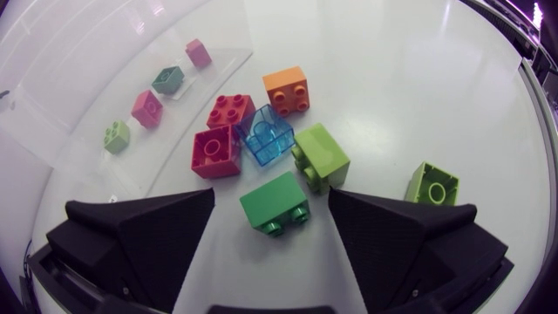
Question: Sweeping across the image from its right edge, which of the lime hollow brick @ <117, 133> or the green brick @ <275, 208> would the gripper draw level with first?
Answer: the green brick

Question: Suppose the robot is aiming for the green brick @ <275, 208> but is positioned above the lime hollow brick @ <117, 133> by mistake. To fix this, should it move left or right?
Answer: right

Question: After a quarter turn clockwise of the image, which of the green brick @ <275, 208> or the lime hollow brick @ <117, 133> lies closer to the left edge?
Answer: the green brick

